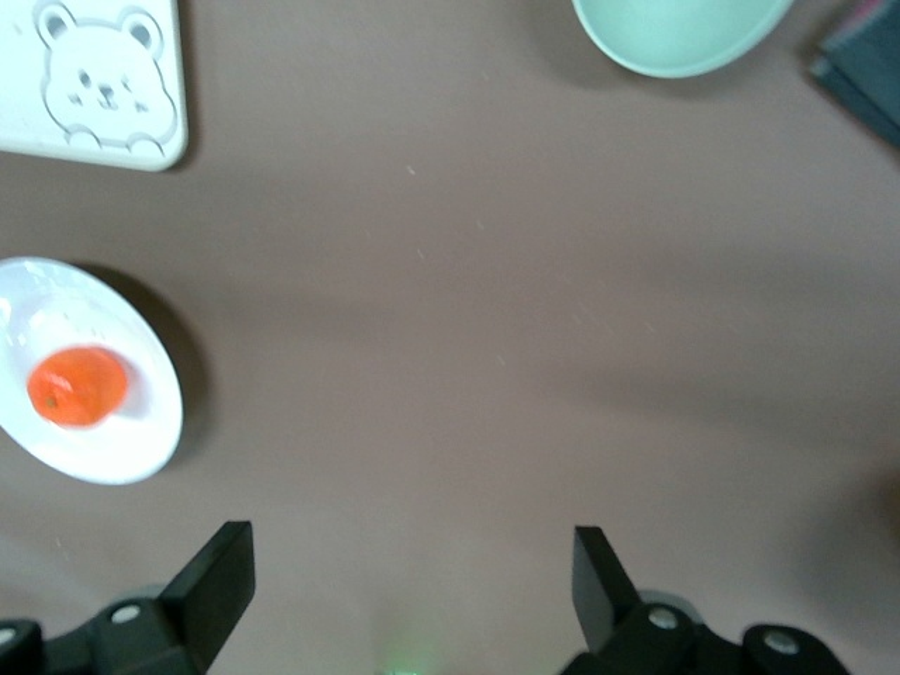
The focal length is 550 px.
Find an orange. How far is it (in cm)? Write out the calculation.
Pixel: (79, 383)
Opposite edges: (60, 351), (96, 422)
Size in the image = √((96 - 60)² + (422 - 351)²) = 80 px
Actual size ≈ 7.0 cm
Depth = focal length × actual size / size in the image = 550 × 7.0 / 80 = 48.1 cm
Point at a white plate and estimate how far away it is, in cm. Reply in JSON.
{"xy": [58, 308], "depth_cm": 49.5}
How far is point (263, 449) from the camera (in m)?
0.53
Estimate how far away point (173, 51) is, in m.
0.40
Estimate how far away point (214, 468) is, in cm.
55.1
